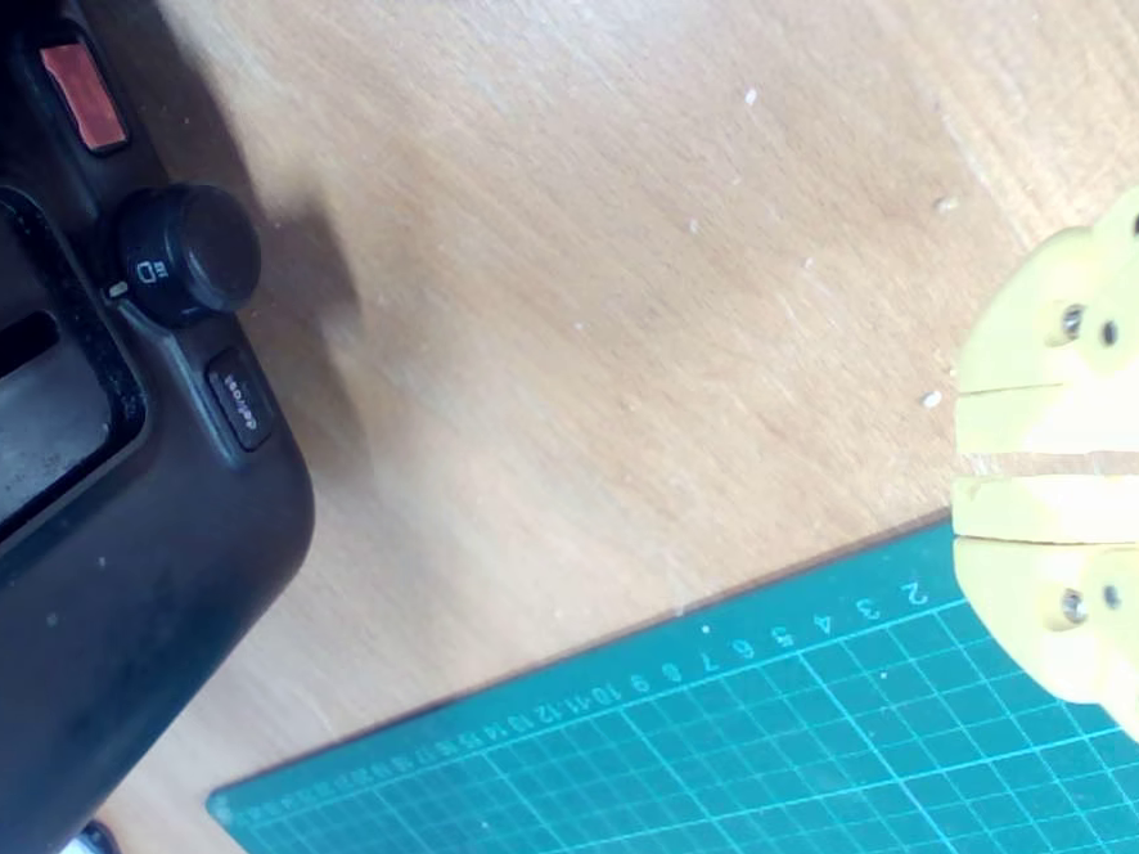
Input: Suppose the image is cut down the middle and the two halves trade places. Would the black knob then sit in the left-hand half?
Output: no
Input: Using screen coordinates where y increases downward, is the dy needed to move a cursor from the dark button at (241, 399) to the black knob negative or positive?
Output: negative
